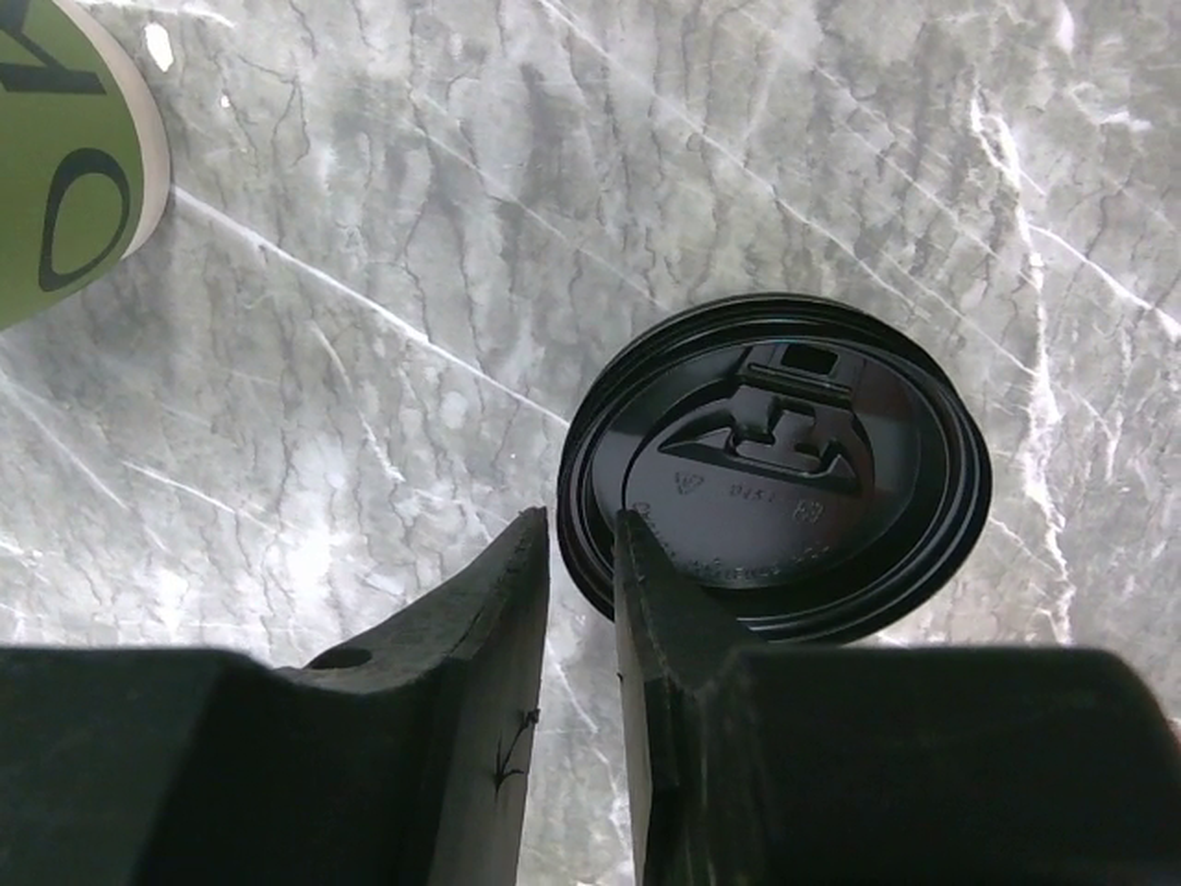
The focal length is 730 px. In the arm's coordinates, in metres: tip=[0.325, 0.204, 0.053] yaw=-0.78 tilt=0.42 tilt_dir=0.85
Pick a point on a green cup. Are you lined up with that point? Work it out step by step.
Green cup: at (83, 146)
Spot straight below the gripper: (585, 468)
Offset right in the picture: about -0.087 m
Offset up in the picture: about 0.073 m
Picture right, in the arm's axes = (cos(yaw), sin(yaw)) = (cos(-0.78), sin(-0.78)) = (0.711, -0.703)
Picture up, in the arm's axes = (-sin(yaw), cos(yaw)) = (0.703, 0.711)
Move = offset right * picture right + offset up * picture up = -0.087 * (0.711, -0.703) + 0.073 * (0.703, 0.711) = (-0.011, 0.113) m
New position = tip + move = (0.325, 0.204) + (-0.011, 0.113) = (0.314, 0.317) m
Distance to move = sqrt((-0.011)^2 + 0.113^2) = 0.114 m
Lined up (within 0.02 m)? 0.114 >= 0.02, so no
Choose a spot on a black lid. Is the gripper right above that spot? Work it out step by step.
Black lid: at (801, 460)
Spot straight below the gripper: (585, 468)
Offset right in the picture: about 0.050 m
Offset up in the picture: about 0.003 m
Picture right, in the arm's axes = (cos(yaw), sin(yaw)) = (cos(-0.78), sin(-0.78)) = (0.711, -0.703)
Picture up, in the arm's axes = (-sin(yaw), cos(yaw)) = (0.703, 0.711)
Move = offset right * picture right + offset up * picture up = 0.050 * (0.711, -0.703) + 0.003 * (0.703, 0.711) = (0.038, -0.033) m
New position = tip + move = (0.325, 0.204) + (0.038, -0.033) = (0.363, 0.171) m
Distance to move = sqrt(0.038^2 + (-0.033)^2) = 0.050 m
Lined up (within 0.02 m)? 0.050 >= 0.02, so no
